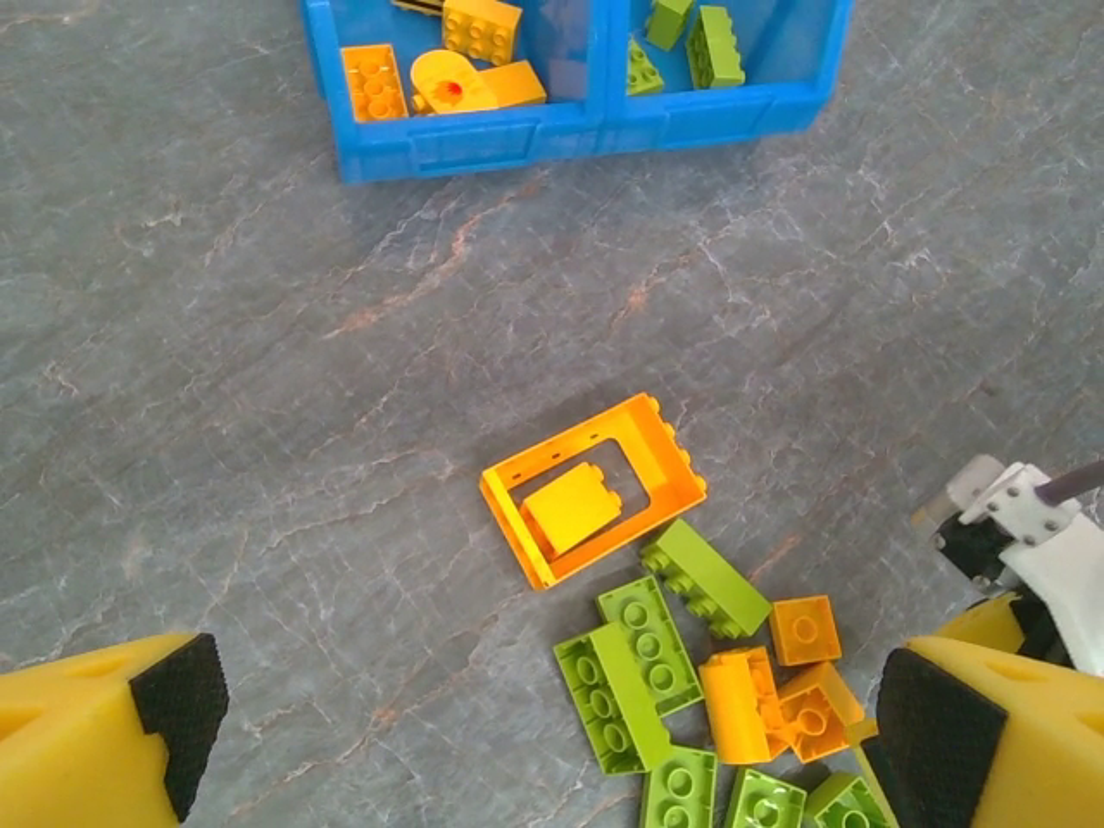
Operator: Seen from the camera, in which direction would pushing the orange brick at (x=802, y=625) sideways never bring it nearer to the lime green brick at (x=630, y=740): left or right?
Robot: Right.
Operator: With the origin at the lime green brick at (x=630, y=740) and x increasing to the right in the image, is the orange brick at (x=802, y=625)'s x coordinate negative or positive?
Robot: Positive.
